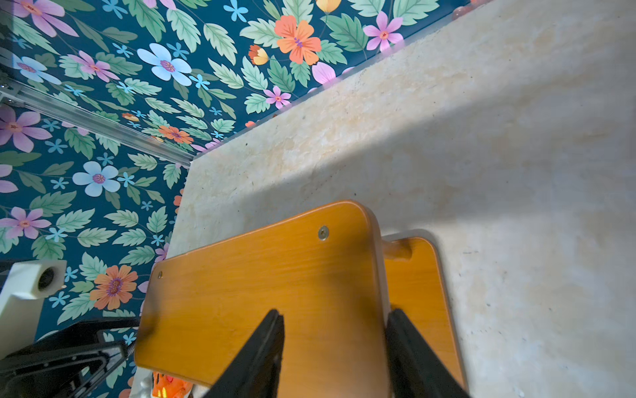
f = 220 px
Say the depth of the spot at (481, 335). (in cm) approximately 18.7 cm
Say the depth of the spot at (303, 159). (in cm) approximately 39.0 cm
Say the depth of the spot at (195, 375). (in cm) approximately 16.3 cm
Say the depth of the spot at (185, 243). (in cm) approximately 58.6 cm
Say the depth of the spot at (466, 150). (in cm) approximately 23.5 cm
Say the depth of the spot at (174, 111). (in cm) approximately 56.2 cm
